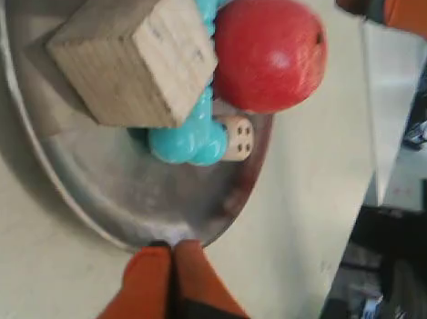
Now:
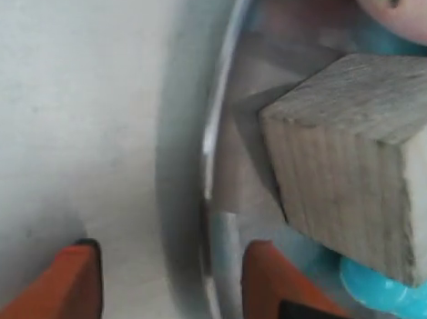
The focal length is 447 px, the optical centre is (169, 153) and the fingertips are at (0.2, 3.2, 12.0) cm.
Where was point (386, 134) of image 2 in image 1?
[123, 32]
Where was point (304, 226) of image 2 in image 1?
[108, 119]
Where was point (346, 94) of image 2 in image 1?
[97, 16]
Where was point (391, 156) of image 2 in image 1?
[129, 44]
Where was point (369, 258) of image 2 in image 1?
[149, 120]
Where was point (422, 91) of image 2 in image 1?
[142, 0]
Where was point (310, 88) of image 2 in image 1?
[75, 19]
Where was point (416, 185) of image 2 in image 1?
[150, 60]
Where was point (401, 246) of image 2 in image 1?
[159, 102]
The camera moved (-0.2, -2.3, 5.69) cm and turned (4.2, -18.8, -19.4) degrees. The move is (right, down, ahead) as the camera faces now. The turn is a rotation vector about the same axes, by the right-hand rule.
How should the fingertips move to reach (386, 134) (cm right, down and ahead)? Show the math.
In image 1: (123, 32)
Lens distortion: small
Corrected for the turn = (123, 32) rotated by (-4.2, 18.8, 19.4) degrees = (307, 79)
Disparity in x = 307 - 386 = -79 px
Pixels from centre = 307 - 169 = 138 px
Depth = (focal length * move right - pixels from centre * move ahead) / disparity = (447 * (-0.2) - 138 * 5.69) / (-79) = (-89.4 - 785.22) / (-79) = -874.62 / (-79) = 11.1 cm
Right of the camera = (x - centre x) * depth / focal length = (386 - 169) * 11.1 / 447 = 5.4 cm
Down from the camera = (y - centre y) * depth / focal length = (134 - 153) * 11.1 / 447 = -0.5 cm
From the fingertips = (right, down, depth) - fingertips = (5.4, -0.5, 11.1) - (0.2, 3.2, 12.0) = (5.2, -3.7, -0.9) cm
If I closed now, would that point be between the fingertips? no
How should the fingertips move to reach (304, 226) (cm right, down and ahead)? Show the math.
In image 1: (108, 119)
Lens distortion: small
Corrected for the turn = (108, 119) rotated by (-4.2, 18.8, 19.4) degrees = (263, 158)
Disparity in y = 158 - 226 = -68 px
Pixels from centre = 158 - 153 = 5 px
Depth = (focal length * move down - pixels from centre * move ahead) / disparity = (447 * (-2.3) - 5 * 5.69) / (-68) = (-1028.1 - 28.45) / (-68) = -1056.55 / (-68) = 15.5 cm
Right of the camera = (x - centre x) * depth / focal length = (304 - 169) * 15.5 / 447 = 4.7 cm
Down from the camera = (y - centre y) * depth / focal length = (226 - 153) * 15.5 / 447 = 2.5 cm
From the fingertips = (right, down, depth) - fingertips = (4.7, 2.5, 15.5) - (0.2, 3.2, 12.0) = (4.5, -0.7, 3.5) cm
If I closed now, would that point be between the fingertips? no
